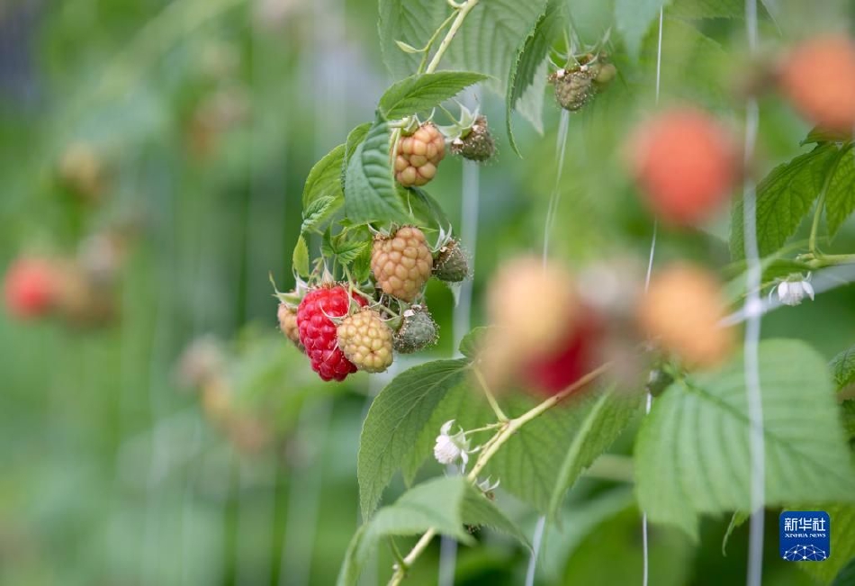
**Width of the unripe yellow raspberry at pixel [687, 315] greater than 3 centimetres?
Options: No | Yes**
No

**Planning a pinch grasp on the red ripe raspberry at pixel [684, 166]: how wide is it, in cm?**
2.0 centimetres

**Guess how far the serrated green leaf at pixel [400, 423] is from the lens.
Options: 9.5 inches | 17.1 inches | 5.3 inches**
17.1 inches

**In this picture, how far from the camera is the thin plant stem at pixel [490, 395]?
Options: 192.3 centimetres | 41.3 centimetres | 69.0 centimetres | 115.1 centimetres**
41.3 centimetres

